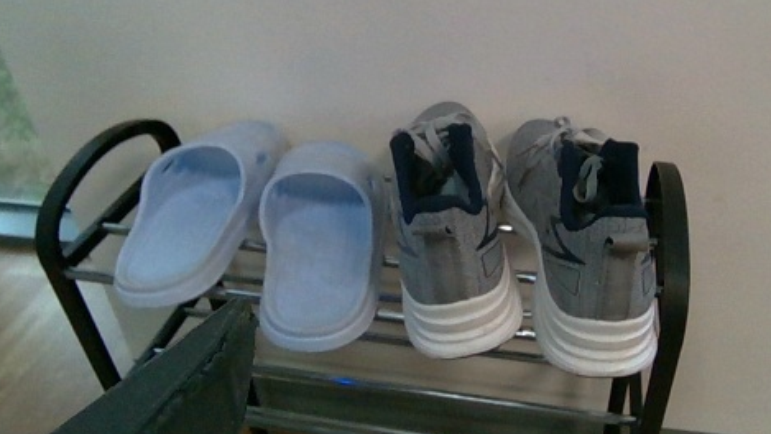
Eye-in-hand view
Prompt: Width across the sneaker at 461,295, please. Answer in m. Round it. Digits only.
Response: 0.07

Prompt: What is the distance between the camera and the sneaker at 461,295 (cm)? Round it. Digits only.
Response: 42

